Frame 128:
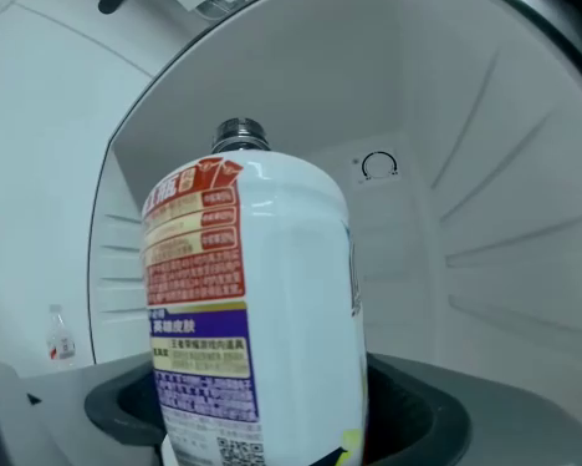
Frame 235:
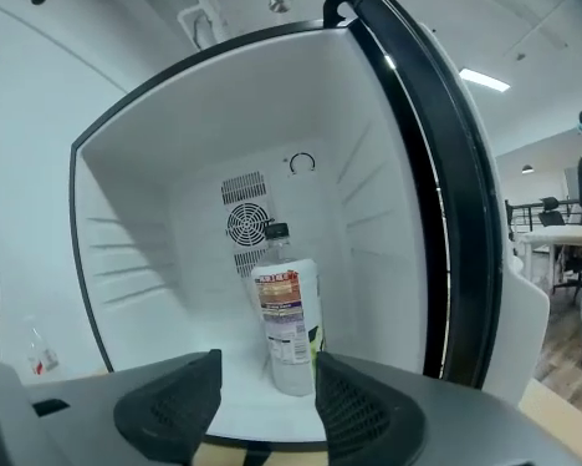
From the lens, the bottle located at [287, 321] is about 199 mm away.
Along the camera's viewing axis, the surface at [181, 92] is 174 mm out.
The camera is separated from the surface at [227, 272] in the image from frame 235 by 357 mm.
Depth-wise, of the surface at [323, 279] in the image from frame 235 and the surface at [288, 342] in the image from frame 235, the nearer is the surface at [288, 342] in the image from frame 235.
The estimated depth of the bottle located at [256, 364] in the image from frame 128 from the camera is 38 mm.
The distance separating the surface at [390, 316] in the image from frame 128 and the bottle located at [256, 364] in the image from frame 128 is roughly 226 mm.
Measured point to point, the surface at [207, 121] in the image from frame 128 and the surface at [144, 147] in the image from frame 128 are 104 mm apart.
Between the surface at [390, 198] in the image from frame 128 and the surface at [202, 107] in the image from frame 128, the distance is 252 mm.
